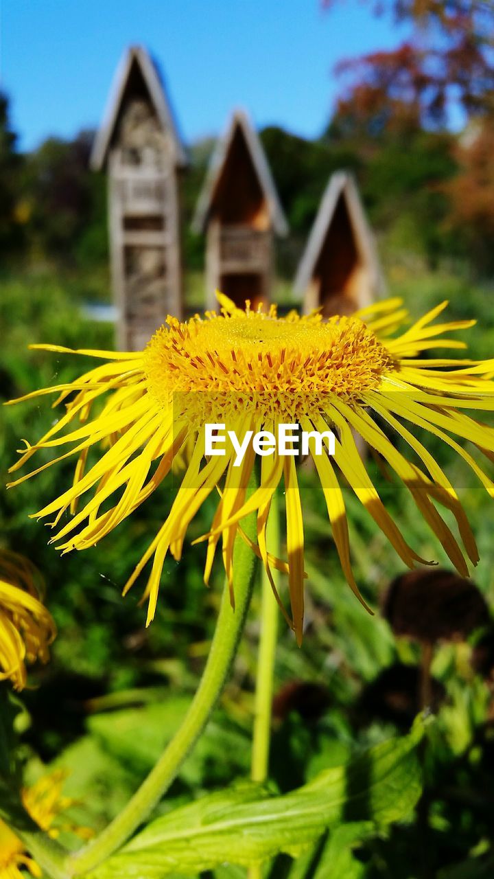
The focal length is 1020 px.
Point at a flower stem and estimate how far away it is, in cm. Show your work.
Pixel: (191, 717)
Endpoints: (78, 873), (255, 520)
Size in the image = √((255 − 78)² + (873 − 520)²) = 395 px
Actual size ≈ 7.2 cm
Depth = focal length × actual size / size in the image = 1020 × 7.2 / 395 = 18.6 cm
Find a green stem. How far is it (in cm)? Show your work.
Pixel: (266, 655)
Endpoints: (259, 779), (274, 494)
Size in the image = √((274 − 259)² + (779 − 494)²) = 285 px
Actual size ≈ 6.4 cm
Depth = focal length × actual size / size in the image = 1020 × 6.4 / 285 = 22.9 cm
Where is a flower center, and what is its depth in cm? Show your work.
Pixel: (263, 363)
Endpoints: (145, 364), (391, 360)
Size in the image = √((391 − 145)² + (364 − 360)²) = 246 px
Actual size ≈ 4.6 cm
Depth = focal length × actual size / size in the image = 1020 × 4.6 / 246 = 19.1 cm
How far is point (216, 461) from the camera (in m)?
0.177
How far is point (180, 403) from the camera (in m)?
0.185
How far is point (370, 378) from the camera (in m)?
0.193
